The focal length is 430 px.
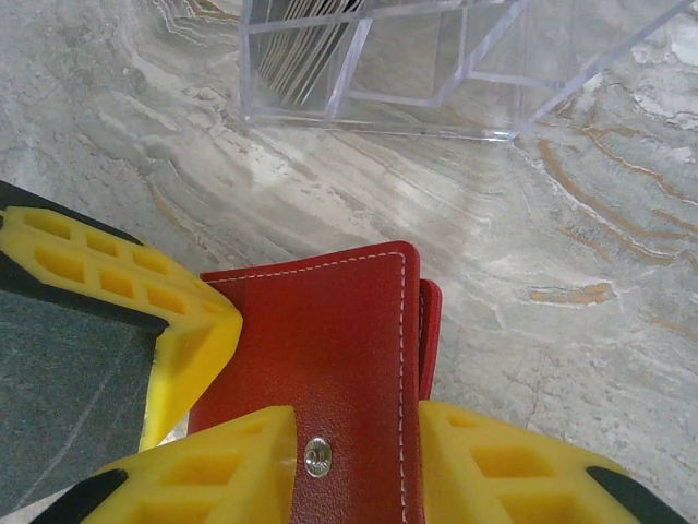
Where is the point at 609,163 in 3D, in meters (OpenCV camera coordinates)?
(0.081, -0.031, 0.133)

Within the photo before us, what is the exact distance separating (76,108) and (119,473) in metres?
0.15

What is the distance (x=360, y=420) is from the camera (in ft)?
0.35

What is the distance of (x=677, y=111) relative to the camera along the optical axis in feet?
0.43

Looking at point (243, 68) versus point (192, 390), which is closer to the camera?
point (192, 390)

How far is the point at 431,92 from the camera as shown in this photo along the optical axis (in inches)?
5.67

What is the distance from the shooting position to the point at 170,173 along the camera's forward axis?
0.500 feet

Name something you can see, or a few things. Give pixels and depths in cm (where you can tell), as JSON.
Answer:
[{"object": "holder", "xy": [328, 338], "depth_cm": 11.5}, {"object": "clear plastic box", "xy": [436, 66]}]

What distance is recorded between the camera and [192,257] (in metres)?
0.15

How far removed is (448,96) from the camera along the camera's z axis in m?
0.14

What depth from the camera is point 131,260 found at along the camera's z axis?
0.11 meters

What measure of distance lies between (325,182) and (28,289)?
0.09 m

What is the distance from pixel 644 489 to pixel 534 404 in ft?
0.22

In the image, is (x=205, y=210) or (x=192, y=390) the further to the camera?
(x=205, y=210)

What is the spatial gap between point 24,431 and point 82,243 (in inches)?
1.68

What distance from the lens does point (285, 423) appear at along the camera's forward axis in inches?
3.29

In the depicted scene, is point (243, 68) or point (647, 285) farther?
point (243, 68)

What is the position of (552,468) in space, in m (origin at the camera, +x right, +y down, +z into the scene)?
(0.030, 0.031, 0.064)
